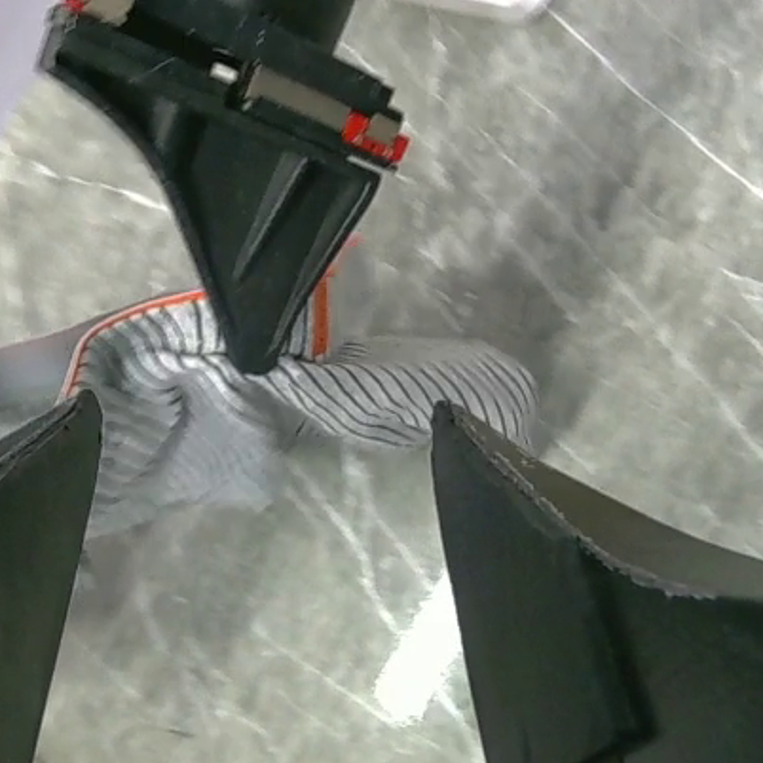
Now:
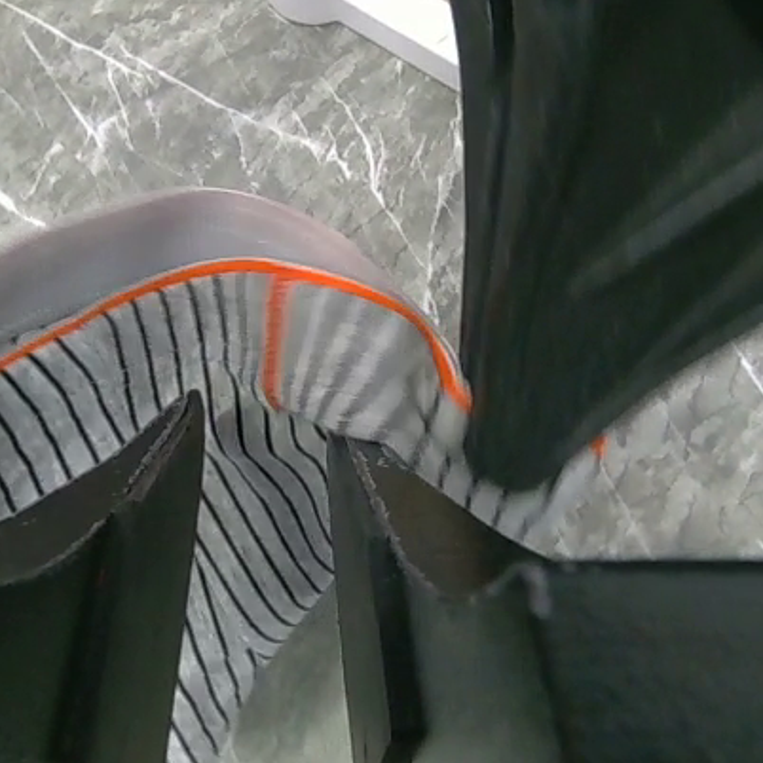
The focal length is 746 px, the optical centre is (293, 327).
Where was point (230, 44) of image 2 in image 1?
hidden
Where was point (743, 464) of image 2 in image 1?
[700, 214]
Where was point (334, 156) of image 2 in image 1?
hidden
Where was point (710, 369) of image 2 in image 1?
[663, 151]
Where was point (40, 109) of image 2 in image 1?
hidden
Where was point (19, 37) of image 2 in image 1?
hidden
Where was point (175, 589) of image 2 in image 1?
on the gripper
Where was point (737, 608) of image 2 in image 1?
on the gripper
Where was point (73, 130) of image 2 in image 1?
hidden
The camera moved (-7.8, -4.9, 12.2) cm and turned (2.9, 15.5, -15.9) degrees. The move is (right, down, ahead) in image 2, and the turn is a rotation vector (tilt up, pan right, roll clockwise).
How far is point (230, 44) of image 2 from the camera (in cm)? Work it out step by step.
Same point in image 1: hidden, so can't triangulate
Depth ≈ 41.0 cm
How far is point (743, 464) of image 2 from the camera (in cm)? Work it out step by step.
Same point in image 1: (700, 214)
Lens distortion: small
Without the rotation = (700, 214) rotated by (-2.9, -15.5, 15.9) degrees = (476, 339)
Disparity in x = 476 − 743 = -267 px
Pixels from centre = 476 − 293 = 183 px
Depth = (focal length × move right − pixels from centre × move ahead) ÷ disparity = (746 × (-7.8) − 183 × 12.2) ÷ (-267) = (-5818.8 − 2232.6) ÷ (-267) = -8051.4 ÷ (-267) = 30.2 cm
